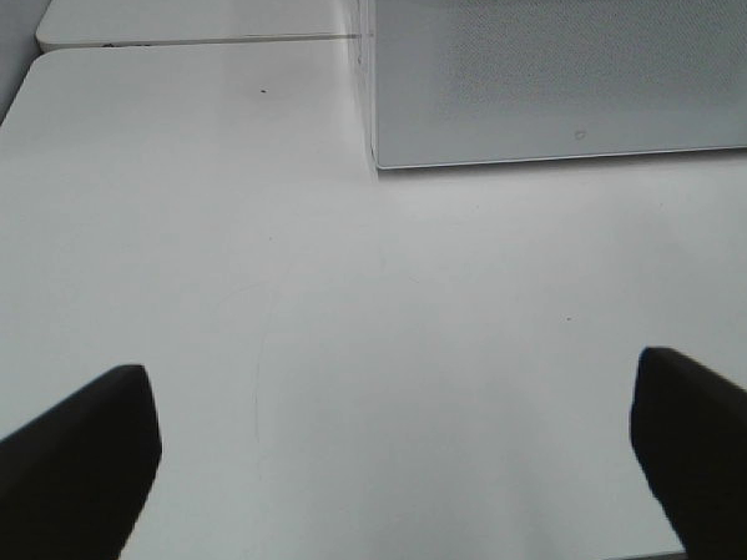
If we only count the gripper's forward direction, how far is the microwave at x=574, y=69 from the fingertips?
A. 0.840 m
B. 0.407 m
B

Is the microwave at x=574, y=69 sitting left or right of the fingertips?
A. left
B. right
B

